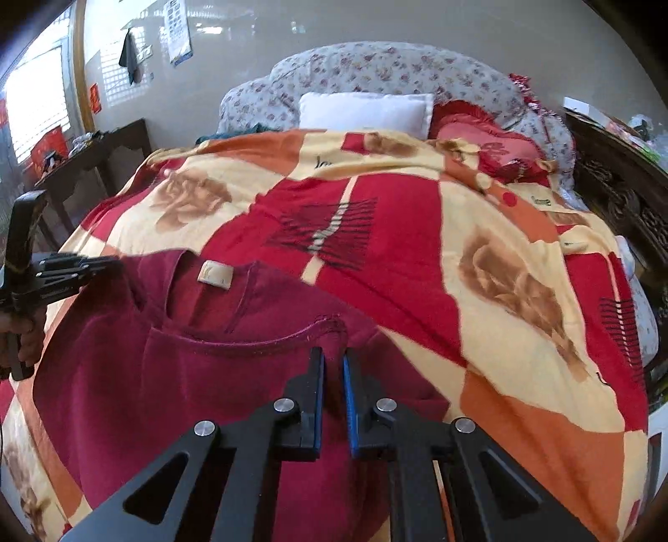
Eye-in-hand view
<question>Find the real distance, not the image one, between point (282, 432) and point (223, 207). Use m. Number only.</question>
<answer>0.323</answer>
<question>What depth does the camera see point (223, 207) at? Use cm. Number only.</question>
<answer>31.8</answer>
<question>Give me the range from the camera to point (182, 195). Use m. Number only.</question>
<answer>0.354</answer>
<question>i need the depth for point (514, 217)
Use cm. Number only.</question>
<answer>33.3</answer>
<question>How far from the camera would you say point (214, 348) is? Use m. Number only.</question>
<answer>0.167</answer>
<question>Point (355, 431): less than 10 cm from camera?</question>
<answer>yes</answer>
